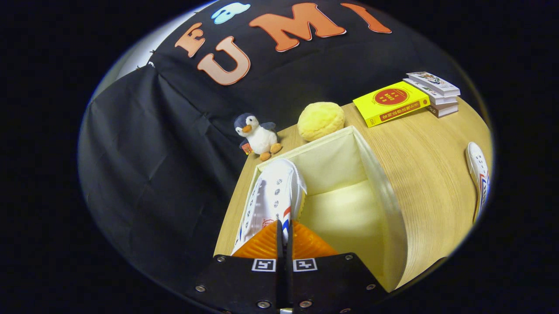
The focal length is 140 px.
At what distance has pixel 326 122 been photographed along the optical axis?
1.339ft

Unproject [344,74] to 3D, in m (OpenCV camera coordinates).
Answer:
(0.279, -0.475, 0.504)

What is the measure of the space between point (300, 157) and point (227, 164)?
89.2 centimetres

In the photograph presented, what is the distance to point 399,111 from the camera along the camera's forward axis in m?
0.310

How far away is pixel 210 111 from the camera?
0.811 m

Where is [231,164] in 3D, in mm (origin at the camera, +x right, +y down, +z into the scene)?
(-407, 12, 1040)

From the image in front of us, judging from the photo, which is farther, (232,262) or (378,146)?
(378,146)

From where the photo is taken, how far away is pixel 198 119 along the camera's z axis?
2.710 ft

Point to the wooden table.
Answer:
[428, 165]

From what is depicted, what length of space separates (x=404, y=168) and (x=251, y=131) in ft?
1.769

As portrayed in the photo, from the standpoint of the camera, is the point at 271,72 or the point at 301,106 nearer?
the point at 271,72

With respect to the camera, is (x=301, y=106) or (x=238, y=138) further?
(x=238, y=138)

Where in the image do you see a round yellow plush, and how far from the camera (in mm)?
(320,121), 412 mm

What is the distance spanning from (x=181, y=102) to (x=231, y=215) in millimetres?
912

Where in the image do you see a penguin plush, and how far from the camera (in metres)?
(258, 137), 0.578 metres

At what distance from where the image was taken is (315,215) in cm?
30.2

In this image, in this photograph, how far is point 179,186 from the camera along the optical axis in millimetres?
721

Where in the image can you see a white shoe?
[273,198]

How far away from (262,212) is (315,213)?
7.25 inches

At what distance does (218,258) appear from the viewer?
0.062m

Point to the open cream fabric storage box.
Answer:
(380,196)

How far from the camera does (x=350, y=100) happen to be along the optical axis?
0.603 metres

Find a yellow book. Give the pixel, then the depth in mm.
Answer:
[391,103], 330 mm
